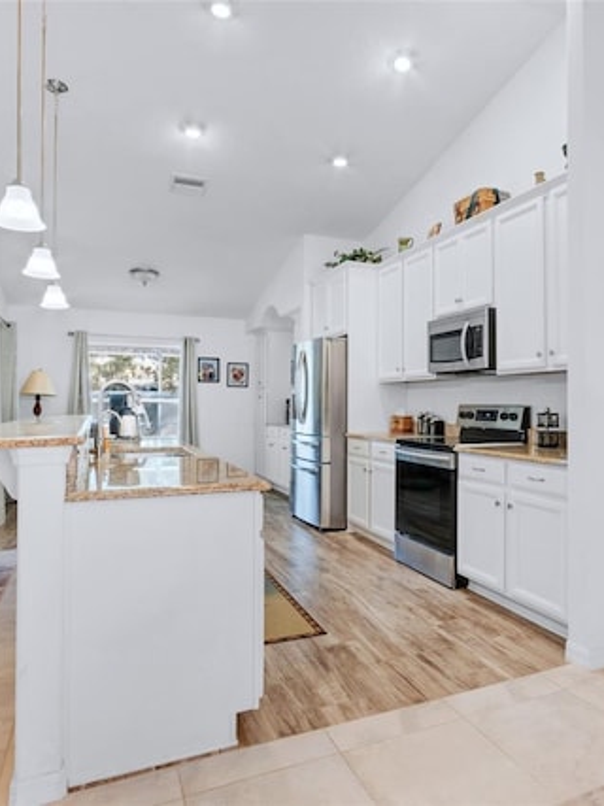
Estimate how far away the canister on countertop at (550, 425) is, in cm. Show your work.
Edges: (547, 407), (547, 448)
Actual size: about 24.4 cm
Size in the image = 448 - 407 = 41 px
Focal length: about 590 px
Depth = focal length * actual size / size in the image = 590 * 24.4 / 41 = 351.1 cm
